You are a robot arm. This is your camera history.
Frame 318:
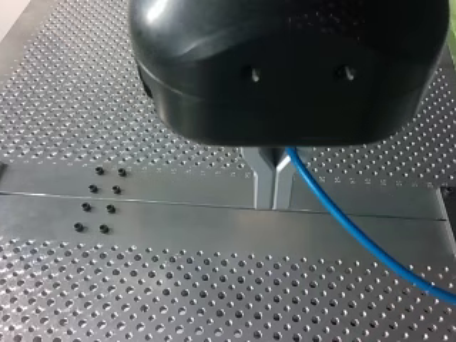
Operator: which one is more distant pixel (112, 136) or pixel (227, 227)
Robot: Pixel (112, 136).
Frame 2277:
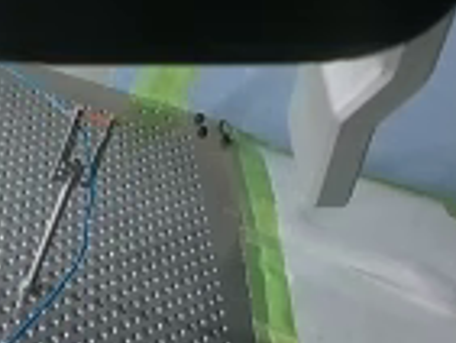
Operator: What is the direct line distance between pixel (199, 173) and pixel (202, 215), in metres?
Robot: 0.080 m.
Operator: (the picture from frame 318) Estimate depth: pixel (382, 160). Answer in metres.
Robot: 0.594 m.
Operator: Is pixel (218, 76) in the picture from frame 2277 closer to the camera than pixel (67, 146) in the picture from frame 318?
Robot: No.
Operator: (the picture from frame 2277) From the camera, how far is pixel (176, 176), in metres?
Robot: 1.021 m.
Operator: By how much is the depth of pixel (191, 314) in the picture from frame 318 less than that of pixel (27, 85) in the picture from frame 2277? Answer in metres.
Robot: 0.606 m.
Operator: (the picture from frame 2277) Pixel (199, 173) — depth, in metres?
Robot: 1.045 m.
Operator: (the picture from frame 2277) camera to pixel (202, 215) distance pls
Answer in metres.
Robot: 0.977 m.
